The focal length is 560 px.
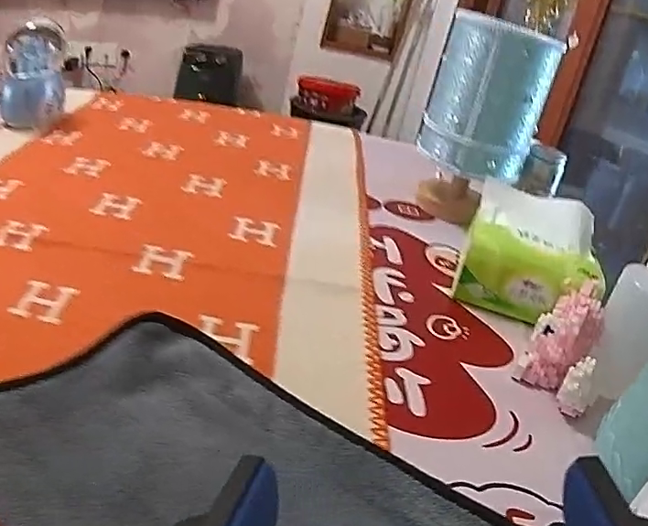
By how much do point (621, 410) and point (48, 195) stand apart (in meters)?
0.565

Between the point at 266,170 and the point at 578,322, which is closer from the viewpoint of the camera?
the point at 578,322

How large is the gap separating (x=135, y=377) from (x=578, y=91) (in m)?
0.726

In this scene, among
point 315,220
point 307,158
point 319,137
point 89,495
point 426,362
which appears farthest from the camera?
point 319,137

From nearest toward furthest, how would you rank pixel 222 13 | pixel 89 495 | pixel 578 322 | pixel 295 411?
1. pixel 89 495
2. pixel 295 411
3. pixel 578 322
4. pixel 222 13

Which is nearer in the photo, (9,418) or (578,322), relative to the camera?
(9,418)

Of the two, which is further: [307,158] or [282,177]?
[307,158]

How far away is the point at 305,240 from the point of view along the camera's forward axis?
55.3 centimetres

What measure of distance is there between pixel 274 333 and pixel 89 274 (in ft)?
0.542

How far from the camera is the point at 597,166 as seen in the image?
2.258 ft

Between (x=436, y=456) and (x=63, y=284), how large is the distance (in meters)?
0.312

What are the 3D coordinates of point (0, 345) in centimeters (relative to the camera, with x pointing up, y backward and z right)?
(-5.0, -34.3, -23.0)

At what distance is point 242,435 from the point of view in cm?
30.5

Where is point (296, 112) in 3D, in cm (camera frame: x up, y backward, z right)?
(50.3, -182.6, -10.3)

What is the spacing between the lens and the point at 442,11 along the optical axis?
5.845ft

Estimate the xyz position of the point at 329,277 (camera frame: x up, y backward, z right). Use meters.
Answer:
(-0.013, -0.499, 0.005)

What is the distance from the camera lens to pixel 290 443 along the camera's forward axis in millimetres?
308

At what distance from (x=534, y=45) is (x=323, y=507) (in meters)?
0.515

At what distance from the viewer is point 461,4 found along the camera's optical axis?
4.791ft

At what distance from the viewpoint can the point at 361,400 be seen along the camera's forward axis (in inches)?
14.47

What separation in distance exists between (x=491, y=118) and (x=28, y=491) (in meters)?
0.562

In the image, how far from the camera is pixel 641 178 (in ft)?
1.910

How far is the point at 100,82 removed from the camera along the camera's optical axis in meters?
2.094
